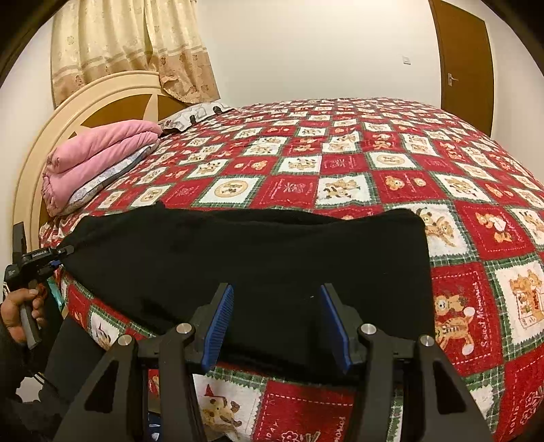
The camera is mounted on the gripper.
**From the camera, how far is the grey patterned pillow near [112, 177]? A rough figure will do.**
22 inches

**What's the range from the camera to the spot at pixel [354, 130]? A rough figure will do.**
19 inches

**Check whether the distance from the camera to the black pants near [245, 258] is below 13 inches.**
yes

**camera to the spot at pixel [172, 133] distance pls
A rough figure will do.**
39 inches

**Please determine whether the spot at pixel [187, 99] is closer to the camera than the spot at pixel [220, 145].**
no

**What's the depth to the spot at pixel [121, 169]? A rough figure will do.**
24 inches

